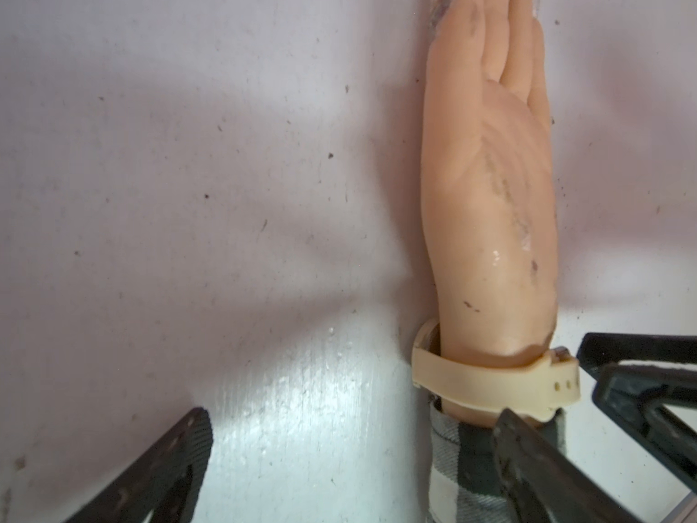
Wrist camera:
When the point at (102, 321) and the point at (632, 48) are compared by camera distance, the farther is the point at (632, 48).
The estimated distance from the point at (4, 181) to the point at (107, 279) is 3.0 cm.
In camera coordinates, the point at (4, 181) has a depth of 7.2 cm.
